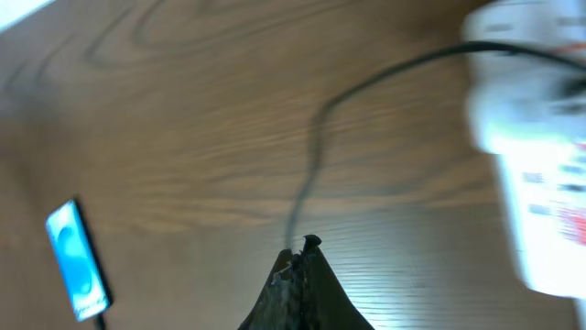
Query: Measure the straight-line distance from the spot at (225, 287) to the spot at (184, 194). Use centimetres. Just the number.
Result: 11.5
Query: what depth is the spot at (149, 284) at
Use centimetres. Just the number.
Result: 37.3
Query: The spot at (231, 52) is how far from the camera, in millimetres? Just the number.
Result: 317
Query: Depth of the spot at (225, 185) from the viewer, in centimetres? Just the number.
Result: 32.5
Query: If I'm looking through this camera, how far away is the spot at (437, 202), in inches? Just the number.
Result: 9.7
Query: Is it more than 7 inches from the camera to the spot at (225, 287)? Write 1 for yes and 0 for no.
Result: 1
